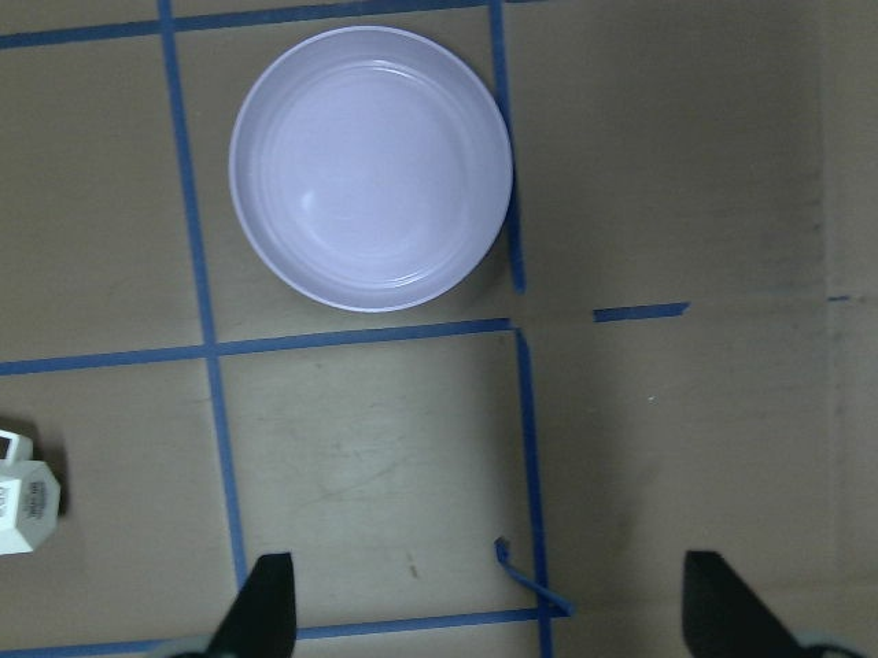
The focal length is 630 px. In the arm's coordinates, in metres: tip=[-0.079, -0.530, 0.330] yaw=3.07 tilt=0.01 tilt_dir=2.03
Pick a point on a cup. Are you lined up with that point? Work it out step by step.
Cup: at (29, 485)
Where the gripper would land: (457, 357)
Offset right in the picture ≈ -0.316 m
Offset up in the picture ≈ -0.087 m
Picture right, in the arm's axes = (cos(yaw), sin(yaw)) = (cos(3.07), sin(3.07)) = (-0.997, 0.072)
Picture up, in the arm's axes = (-sin(yaw), cos(yaw)) = (-0.072, -0.997)
Move = offset right × picture right + offset up × picture up = -0.316 × (-0.997, 0.072) + (-0.087) × (-0.072, -0.997) = (0.321, 0.064) m
Target = tip + move = (-0.079, -0.530) + (0.321, 0.064) = (0.242, -0.466) m
Distance to move = √(0.321² + 0.064²) = 0.327 m
Lined up (within 0.02 m)? 0.327 ≥ 0.02, so no
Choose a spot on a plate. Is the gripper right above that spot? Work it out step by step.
Plate: at (371, 156)
Where the gripper would land: (457, 357)
Offset right in the picture ≈ -0.063 m
Offset up in the picture ≈ 0.152 m
Picture right, in the arm's axes = (cos(yaw), sin(yaw)) = (cos(3.07), sin(3.07)) = (-0.997, 0.072)
Picture up, in the arm's axes = (-sin(yaw), cos(yaw)) = (-0.072, -0.997)
Move = offset right × picture right + offset up × picture up = -0.063 × (-0.997, 0.072) + 0.152 × (-0.072, -0.997) = (0.052, -0.156) m
Target = tip + move = (-0.079, -0.530) + (0.052, -0.156) = (-0.027, -0.686) m
Distance to move = √(0.052² + (-0.156)²) = 0.164 m
Lined up (within 0.02 m)? 0.164 ≥ 0.02, so no
